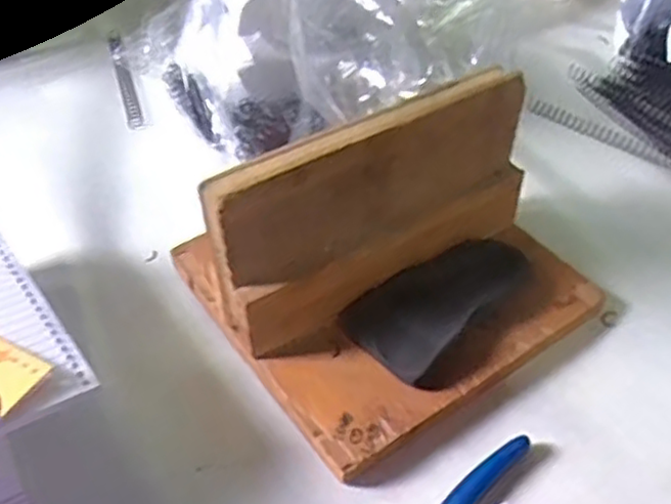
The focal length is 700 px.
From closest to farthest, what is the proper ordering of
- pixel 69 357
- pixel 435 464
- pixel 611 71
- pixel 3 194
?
pixel 69 357 < pixel 435 464 < pixel 3 194 < pixel 611 71

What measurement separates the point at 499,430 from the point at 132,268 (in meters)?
0.268

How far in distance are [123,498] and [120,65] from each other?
418 millimetres

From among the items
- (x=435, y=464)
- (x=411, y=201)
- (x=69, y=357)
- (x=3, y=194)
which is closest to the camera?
(x=69, y=357)

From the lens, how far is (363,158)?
38.4cm

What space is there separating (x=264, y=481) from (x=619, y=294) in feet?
0.847

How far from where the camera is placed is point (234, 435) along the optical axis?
1.306 feet

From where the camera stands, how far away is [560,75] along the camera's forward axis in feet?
2.060

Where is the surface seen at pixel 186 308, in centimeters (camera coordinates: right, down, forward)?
(-9.9, 3.8, 46.6)

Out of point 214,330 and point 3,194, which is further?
point 3,194

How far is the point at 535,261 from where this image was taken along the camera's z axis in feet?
1.502

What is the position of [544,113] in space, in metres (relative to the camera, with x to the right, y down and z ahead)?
(0.178, -0.118, 0.597)

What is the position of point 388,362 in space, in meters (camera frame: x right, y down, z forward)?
(0.030, 0.063, 0.402)

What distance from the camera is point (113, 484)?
0.385 meters

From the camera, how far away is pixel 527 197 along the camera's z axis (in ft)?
1.781

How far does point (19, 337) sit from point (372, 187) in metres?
0.204

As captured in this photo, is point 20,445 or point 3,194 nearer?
point 20,445

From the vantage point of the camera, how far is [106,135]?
22.86 inches

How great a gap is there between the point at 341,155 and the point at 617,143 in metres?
0.301

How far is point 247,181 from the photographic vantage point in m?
0.355

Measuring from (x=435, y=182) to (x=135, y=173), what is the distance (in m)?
0.248

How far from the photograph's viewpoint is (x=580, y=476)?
0.373 metres

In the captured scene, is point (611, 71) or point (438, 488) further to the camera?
point (611, 71)
